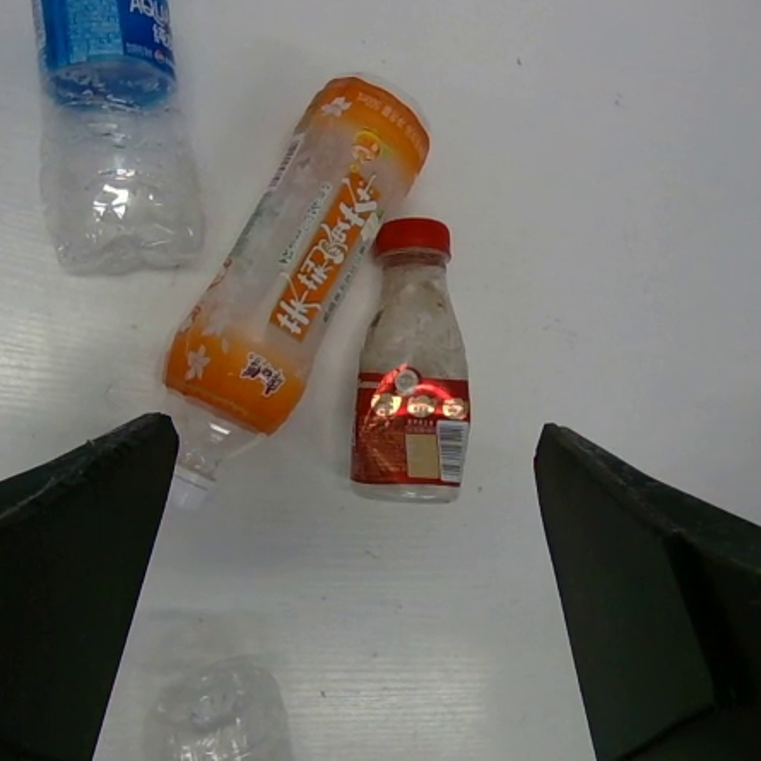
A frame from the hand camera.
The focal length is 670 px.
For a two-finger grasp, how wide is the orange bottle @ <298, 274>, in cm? 5.4 centimetres
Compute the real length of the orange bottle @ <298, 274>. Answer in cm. 19.8 centimetres
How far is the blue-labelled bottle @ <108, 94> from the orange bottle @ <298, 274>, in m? 0.115 metres
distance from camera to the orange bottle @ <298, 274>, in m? 0.295 metres
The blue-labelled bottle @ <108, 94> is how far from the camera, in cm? 29.3 centimetres
